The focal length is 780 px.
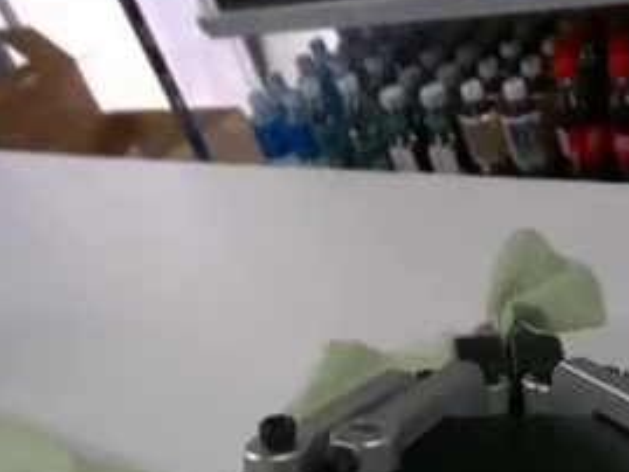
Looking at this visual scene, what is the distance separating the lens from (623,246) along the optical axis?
0.988ft

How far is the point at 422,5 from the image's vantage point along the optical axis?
3.227ft

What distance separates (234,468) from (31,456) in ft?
0.322

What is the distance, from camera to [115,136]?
9.332ft

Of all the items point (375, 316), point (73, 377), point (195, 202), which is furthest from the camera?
point (195, 202)

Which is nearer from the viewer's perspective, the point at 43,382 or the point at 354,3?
the point at 43,382

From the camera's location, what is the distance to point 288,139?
4.289ft

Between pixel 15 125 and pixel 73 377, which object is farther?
pixel 15 125

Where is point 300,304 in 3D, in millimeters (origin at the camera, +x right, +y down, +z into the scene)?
(-4, 31, 365)

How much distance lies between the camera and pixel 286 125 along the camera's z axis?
4.279 feet

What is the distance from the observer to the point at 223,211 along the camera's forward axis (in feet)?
1.580

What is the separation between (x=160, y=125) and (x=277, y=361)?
2.402 metres

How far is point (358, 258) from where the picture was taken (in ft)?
1.242

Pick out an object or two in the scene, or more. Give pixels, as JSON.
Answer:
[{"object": "fabric peak", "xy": [538, 283]}]

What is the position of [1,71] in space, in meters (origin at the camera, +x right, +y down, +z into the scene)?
(-1.139, -0.623, 3.170)

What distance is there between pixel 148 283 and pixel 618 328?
26.1cm

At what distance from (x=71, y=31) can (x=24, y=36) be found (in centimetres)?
15.2

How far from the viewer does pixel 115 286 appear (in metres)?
0.455
